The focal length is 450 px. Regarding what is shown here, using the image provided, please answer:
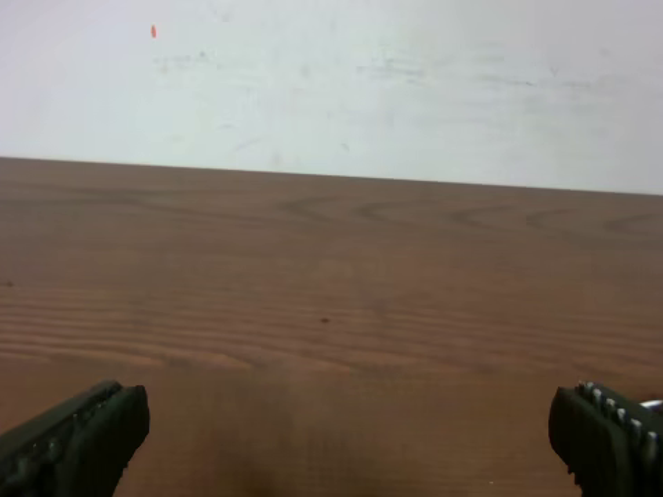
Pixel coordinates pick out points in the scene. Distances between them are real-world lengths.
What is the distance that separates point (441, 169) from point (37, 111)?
1.734ft

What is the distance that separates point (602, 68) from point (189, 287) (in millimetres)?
551

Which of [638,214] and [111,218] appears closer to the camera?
[111,218]

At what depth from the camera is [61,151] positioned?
0.610 metres

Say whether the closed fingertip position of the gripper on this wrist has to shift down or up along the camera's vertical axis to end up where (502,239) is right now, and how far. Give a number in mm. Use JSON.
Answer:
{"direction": "up", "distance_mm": 44}

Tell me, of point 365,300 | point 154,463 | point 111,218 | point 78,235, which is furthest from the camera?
point 111,218

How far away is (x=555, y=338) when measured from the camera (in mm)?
360

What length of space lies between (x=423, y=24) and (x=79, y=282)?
0.457 meters

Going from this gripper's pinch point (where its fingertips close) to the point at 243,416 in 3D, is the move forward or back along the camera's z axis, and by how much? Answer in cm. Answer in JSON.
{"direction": "forward", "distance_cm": 19.2}

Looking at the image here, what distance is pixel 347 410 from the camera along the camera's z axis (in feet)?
0.961

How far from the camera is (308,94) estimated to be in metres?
0.566

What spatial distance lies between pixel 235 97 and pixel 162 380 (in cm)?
38.2

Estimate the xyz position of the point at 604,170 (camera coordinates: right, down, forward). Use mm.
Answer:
(384, -110, 610)

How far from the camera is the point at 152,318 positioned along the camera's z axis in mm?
361

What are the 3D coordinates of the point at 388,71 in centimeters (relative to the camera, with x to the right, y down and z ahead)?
(7.1, -21.9, 55.0)

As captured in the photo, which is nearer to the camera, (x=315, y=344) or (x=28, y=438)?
(x=28, y=438)

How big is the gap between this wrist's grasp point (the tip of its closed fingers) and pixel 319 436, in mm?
199

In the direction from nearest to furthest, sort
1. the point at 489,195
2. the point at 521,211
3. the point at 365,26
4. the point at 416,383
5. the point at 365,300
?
the point at 416,383 → the point at 365,300 → the point at 365,26 → the point at 521,211 → the point at 489,195

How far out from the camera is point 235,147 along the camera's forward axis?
0.603m

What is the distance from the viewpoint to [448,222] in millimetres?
524

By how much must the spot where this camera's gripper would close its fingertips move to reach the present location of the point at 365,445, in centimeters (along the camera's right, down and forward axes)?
(1.7, 8.6, 17.7)

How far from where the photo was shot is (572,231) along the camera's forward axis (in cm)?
52.4

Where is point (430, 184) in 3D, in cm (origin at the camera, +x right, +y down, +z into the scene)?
(13.7, -8.9, 61.8)

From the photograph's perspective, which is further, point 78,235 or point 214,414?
point 78,235

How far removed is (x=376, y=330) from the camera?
361 millimetres

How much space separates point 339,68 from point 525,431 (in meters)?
0.446

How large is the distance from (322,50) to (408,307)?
336 mm
